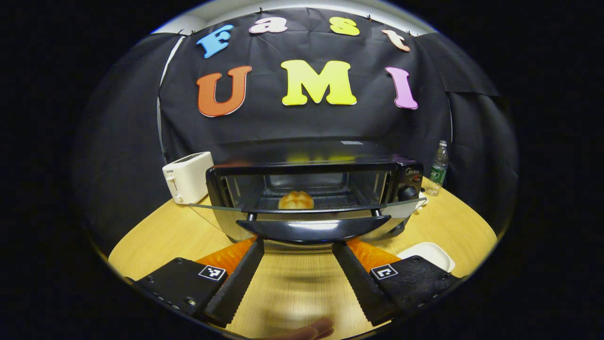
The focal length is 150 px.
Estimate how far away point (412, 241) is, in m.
0.22
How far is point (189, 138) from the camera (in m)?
0.59
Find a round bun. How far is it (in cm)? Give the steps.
Location: (296, 199)
Edges: (279, 200), (313, 200)
Span in pixels = 313 - 279 = 34 px
Actual span ≈ 6.4 cm
Depth = focal length * actual span / span in pixels = 150 * 6.4 / 34 = 28.2 cm
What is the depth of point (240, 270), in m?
0.08
